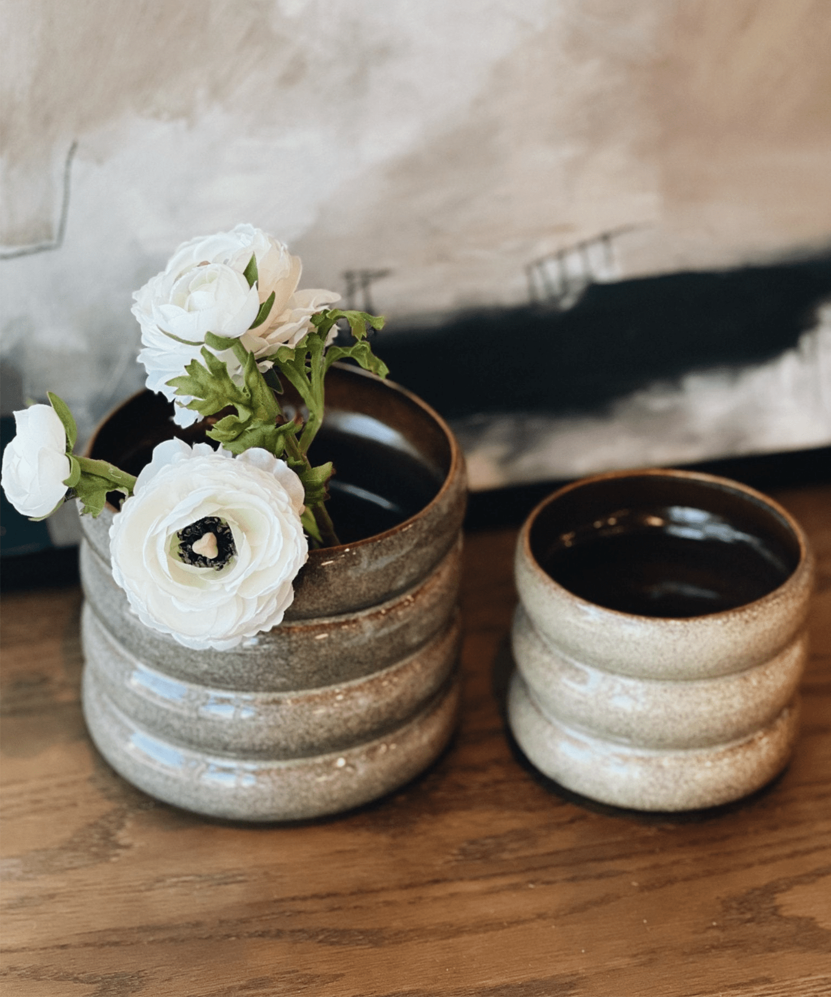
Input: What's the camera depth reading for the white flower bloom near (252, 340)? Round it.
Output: 63 cm or so.
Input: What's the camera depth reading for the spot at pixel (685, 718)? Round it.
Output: 70 cm or so.
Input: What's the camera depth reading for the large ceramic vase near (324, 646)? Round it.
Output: 69 cm or so.
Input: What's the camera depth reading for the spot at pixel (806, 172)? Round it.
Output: 88 cm or so.
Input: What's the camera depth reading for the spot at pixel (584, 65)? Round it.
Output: 82 cm or so.
